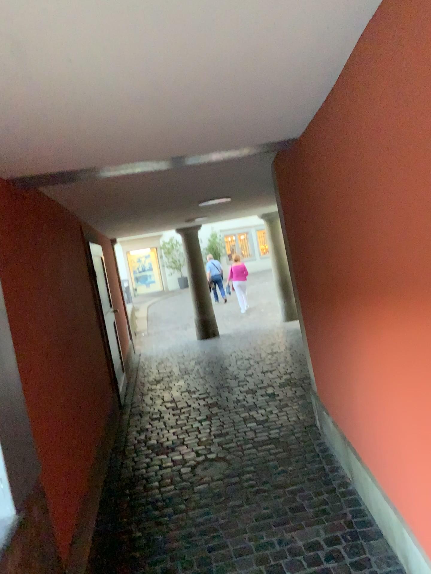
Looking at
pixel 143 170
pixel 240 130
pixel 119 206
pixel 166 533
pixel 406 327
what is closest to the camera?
pixel 406 327

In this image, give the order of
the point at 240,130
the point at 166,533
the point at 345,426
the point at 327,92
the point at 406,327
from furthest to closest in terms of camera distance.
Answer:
the point at 345,426 → the point at 166,533 → the point at 240,130 → the point at 327,92 → the point at 406,327

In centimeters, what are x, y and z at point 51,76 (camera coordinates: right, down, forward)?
(-42, -53, 124)

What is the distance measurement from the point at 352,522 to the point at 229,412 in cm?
200

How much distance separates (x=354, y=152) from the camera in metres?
1.63

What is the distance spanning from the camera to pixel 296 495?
8.85ft

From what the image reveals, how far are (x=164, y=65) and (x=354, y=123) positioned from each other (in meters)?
0.65

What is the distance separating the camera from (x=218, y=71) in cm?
143

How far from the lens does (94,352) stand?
4285 millimetres

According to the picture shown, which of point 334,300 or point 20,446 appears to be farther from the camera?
point 334,300

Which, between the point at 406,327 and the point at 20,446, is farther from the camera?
the point at 20,446

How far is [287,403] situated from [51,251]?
2436mm

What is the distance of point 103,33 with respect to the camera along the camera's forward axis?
105 cm

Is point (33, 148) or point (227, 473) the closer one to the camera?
point (33, 148)

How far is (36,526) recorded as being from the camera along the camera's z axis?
73.1 inches

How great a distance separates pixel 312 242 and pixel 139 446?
2237mm

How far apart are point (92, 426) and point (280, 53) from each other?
9.98 ft

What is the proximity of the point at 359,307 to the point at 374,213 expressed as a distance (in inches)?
20.4

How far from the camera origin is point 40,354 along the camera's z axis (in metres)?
2.42

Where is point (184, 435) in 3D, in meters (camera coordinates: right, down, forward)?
(-0.25, 1.26, 3.91)

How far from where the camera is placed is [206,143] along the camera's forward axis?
242 cm

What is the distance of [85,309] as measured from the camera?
4246mm

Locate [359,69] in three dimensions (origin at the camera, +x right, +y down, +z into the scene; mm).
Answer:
(424, -620, 1404)
